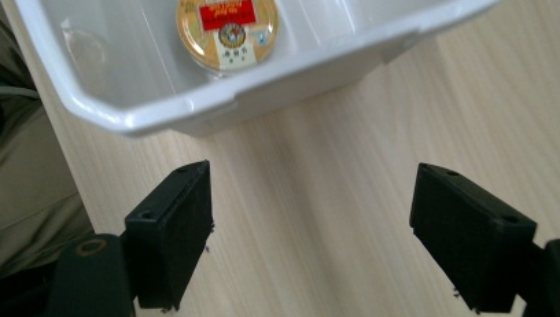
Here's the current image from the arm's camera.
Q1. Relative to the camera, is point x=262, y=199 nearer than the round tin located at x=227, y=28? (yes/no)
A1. no

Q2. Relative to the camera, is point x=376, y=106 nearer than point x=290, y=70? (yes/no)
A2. no

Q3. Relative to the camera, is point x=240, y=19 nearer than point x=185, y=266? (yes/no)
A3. no

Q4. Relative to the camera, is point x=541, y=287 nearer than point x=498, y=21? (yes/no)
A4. yes

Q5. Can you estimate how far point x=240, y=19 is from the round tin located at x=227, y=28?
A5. roughly 1.1 cm

